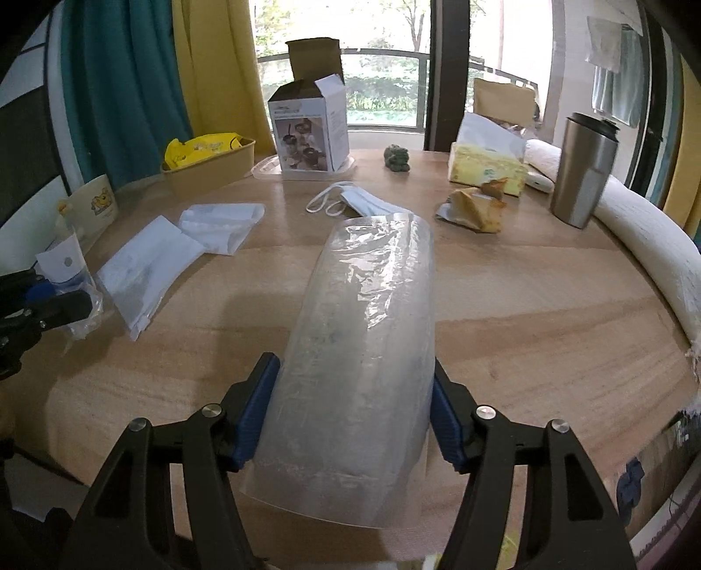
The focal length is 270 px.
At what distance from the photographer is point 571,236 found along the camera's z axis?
0.870ft

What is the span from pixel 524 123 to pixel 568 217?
222 mm

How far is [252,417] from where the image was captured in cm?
7.9

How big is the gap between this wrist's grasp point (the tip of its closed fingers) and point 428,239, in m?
0.081

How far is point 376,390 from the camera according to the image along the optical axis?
0.088 meters

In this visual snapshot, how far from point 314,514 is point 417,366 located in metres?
0.064

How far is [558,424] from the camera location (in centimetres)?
6.0

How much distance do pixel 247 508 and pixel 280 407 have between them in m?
0.074

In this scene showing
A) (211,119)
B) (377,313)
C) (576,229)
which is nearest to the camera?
(377,313)

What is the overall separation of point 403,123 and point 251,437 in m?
2.119

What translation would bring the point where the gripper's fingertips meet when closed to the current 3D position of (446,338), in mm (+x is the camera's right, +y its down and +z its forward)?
(65, -4, 43)

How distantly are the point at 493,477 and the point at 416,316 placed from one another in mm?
72

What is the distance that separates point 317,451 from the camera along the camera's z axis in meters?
0.075

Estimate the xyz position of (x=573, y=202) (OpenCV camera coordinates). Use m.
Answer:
(0.317, -0.123, 0.266)

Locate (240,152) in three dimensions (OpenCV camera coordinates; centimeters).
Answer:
(-17.0, -21.7, 36.2)

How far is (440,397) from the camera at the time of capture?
0.087 m

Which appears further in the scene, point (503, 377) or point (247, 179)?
point (247, 179)

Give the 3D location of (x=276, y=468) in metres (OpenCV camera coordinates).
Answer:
(-0.023, 0.058, 0.072)

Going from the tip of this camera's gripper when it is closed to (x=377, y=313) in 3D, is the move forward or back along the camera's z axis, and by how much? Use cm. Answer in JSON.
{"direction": "back", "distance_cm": 1.9}

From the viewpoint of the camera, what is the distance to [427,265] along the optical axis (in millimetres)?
132

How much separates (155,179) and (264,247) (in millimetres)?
468

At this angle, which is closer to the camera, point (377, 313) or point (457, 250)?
point (377, 313)

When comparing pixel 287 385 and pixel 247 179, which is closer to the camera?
pixel 287 385

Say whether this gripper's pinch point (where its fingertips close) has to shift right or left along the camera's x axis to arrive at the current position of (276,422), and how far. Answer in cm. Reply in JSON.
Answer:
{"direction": "left", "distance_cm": 2.6}

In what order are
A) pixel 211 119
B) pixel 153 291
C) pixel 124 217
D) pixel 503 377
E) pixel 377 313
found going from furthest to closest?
pixel 211 119 → pixel 124 217 → pixel 153 291 → pixel 503 377 → pixel 377 313

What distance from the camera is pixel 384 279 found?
123 mm

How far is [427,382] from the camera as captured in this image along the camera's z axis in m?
0.094
